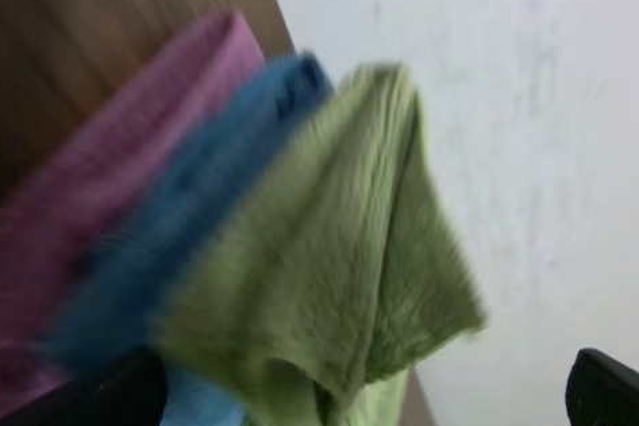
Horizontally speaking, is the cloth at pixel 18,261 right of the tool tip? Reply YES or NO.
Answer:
NO.
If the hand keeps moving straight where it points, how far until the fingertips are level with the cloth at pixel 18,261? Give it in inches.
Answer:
1.3 inches.
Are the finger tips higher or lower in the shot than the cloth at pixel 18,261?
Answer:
Lower.
